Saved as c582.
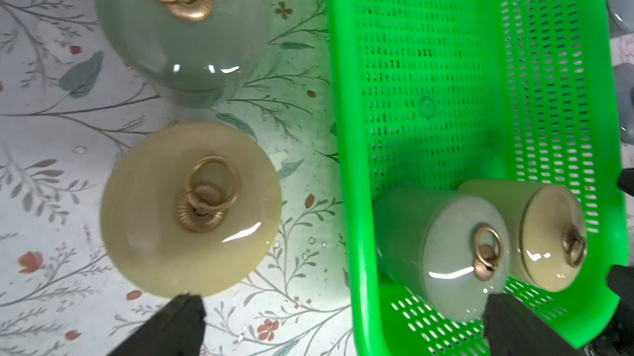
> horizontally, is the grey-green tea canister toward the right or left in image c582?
right
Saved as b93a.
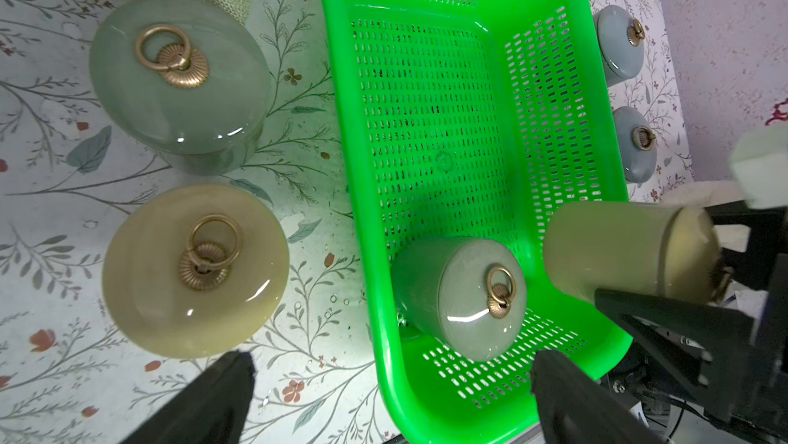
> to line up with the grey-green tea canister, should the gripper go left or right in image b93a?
left
